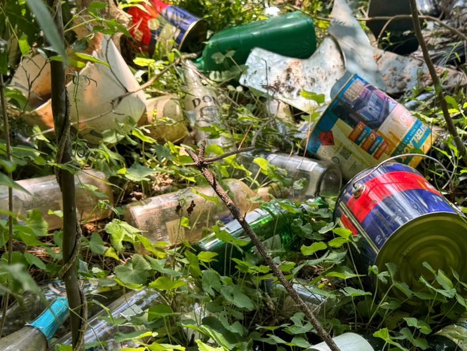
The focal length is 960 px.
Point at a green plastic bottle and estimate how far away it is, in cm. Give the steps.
Location: (260, 37)
Edge pixels: (195, 63), (314, 28)
Span in the image = sqrt((314 - 195)^2 + (63 - 28)^2) = 124 px
Physical span: about 27.0 cm
Distance from the camera = focal length * physical span / span in the image = 960 * 27.0 / 124 = 209.0 cm
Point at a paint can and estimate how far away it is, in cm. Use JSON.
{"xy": [409, 228], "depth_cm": 139.8}
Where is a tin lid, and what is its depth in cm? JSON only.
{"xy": [435, 249], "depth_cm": 143.4}
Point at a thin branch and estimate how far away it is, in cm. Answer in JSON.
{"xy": [288, 286], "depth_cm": 122.4}
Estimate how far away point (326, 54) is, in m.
2.07
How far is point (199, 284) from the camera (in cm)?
135.5
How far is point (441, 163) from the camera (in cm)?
174.5
